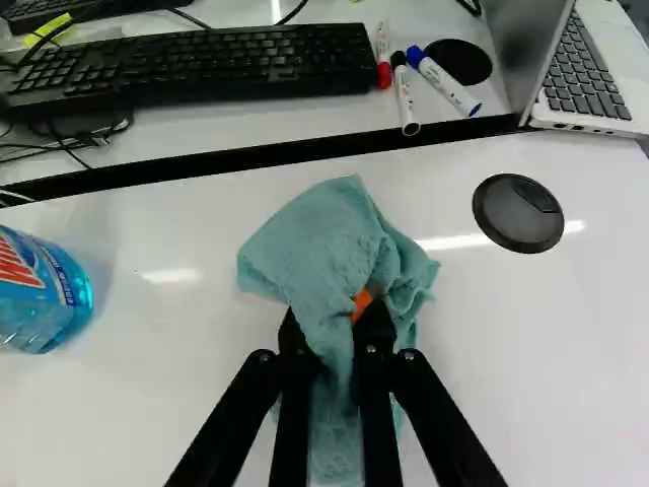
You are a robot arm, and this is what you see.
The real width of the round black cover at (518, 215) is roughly 9.1 cm.
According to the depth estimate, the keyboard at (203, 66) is 26.8 cm from the camera.
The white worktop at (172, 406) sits 18.5 cm from the camera.
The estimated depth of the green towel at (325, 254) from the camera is 12.1 cm.
